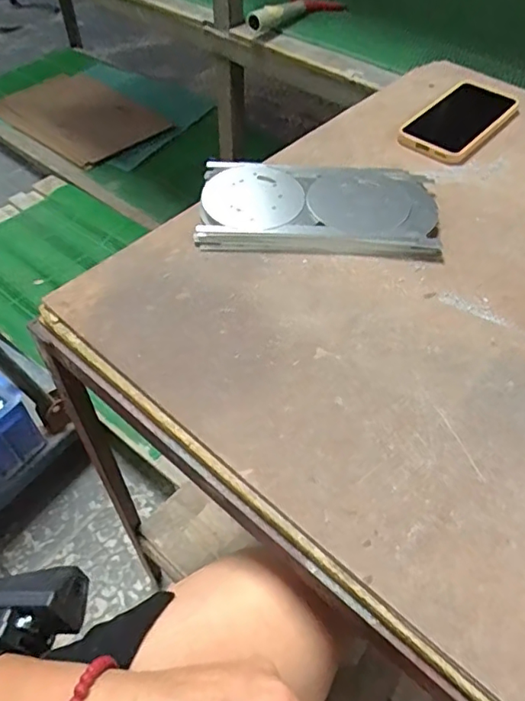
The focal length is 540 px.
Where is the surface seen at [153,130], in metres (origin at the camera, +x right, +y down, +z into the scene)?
(-0.388, -0.785, 1.930)

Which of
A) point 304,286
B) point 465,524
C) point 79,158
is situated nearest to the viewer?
point 465,524

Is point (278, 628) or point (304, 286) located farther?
point (304, 286)

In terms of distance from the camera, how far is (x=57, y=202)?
1.621 m

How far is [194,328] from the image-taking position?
0.434m

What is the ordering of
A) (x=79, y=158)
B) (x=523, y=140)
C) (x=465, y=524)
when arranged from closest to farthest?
(x=465, y=524), (x=523, y=140), (x=79, y=158)

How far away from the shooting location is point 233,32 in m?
0.934

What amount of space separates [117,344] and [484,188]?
400 mm

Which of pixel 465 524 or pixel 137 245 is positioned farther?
pixel 137 245

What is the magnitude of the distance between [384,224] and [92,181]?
5.192 ft

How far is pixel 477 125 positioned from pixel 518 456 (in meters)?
0.410

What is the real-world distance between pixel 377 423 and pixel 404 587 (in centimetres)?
11.0

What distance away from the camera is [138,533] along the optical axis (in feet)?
2.758

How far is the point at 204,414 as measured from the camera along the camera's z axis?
383 millimetres

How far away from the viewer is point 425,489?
13.94 inches

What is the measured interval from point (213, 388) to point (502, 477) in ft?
0.680

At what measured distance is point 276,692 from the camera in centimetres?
24.1

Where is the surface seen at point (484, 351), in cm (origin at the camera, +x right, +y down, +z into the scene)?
(17.5, 0.1, 42.5)

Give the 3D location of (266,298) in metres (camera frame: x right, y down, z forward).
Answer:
(0.004, -0.044, 0.454)

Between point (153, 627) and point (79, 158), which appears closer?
point (153, 627)

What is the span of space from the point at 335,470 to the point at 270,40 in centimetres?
78.3

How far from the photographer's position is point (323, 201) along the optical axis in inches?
19.95

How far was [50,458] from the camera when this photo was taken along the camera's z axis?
3.662ft
